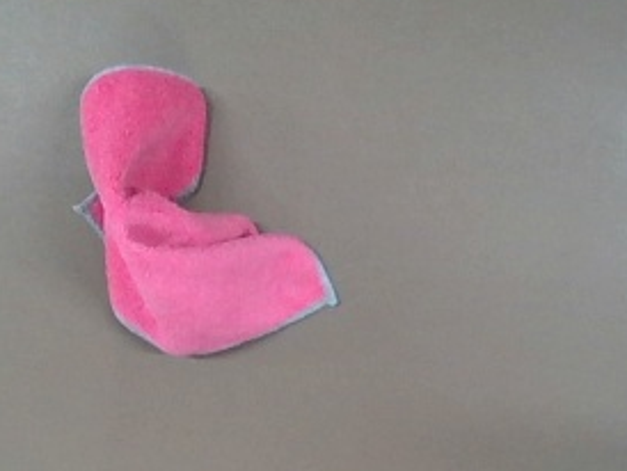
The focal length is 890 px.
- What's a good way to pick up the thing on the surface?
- Pinch a raised fold and lift.
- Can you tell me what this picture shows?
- A crumpled pink cloth with a pale bluish edge lies on a plain grayish-brown surface.
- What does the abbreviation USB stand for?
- Universal Serial Bus
- Where along the depth axis is the towel located at (204,286), counting from the camera? Answer in a sentence.
- Measured from the camera, the towel located at (204,286) is 490 mm away.
- In this picture, how far from the camera is point (433,293)? Tell me briefly.
- Point (433,293) is at a depth of 563 mm.
- How far does the towel located at (204,286) sit from point (433,293)? Answer in a sentence.
- The straight-line distance between point (433,293) and the towel located at (204,286) is 154 mm.
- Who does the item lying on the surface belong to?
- The photo doesn't show who owns it, so I can't tell.
- Depth estimate for point (355,49), please. Tell me briefly.
- Point (355,49) lies at roughly 555 mm from the camera.
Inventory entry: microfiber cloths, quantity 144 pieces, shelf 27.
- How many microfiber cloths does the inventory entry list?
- 144 pieces
